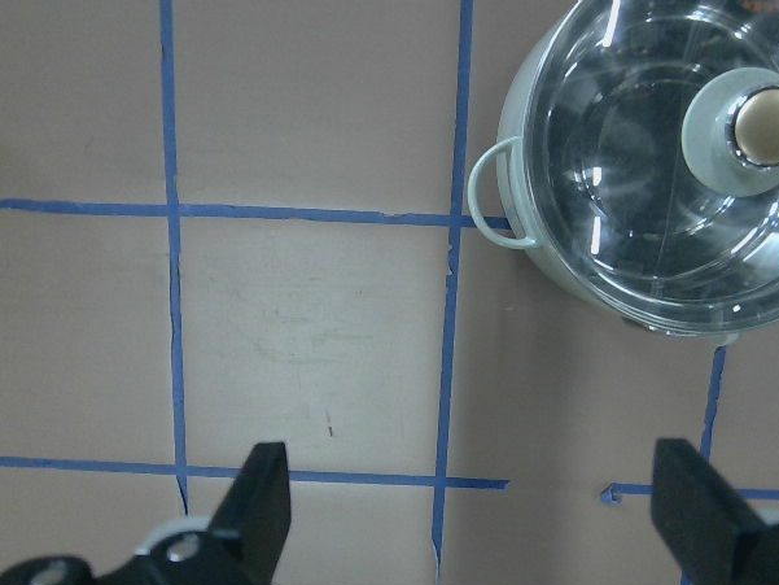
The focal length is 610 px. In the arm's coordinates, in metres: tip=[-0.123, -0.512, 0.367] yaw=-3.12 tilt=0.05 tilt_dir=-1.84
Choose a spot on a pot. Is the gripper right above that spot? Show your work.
Pot: at (661, 152)
Where the gripper would land: (442, 286)
Offset right in the image ~ 0.166 m
Offset up in the image ~ 0.104 m
Image right, in the arm's axes = (cos(yaw), sin(yaw)) = (cos(-3.12), sin(-3.12)) = (-1.000, -0.022)
Image up, in the arm's axes = (-sin(yaw), cos(yaw)) = (0.022, -1.000)
Move = offset right * image right + offset up * image up = 0.166 * (-1.000, -0.022) + 0.104 * (0.022, -1.000) = (-0.164, -0.108) m
Target = tip + move = (-0.123, -0.512) + (-0.164, -0.108) = (-0.287, -0.620) m
Distance to move = sqrt((-0.164)**2 + (-0.108)**2) = 0.196 m
Lined up (within 0.02 m)? 0.196 >= 0.02, so no
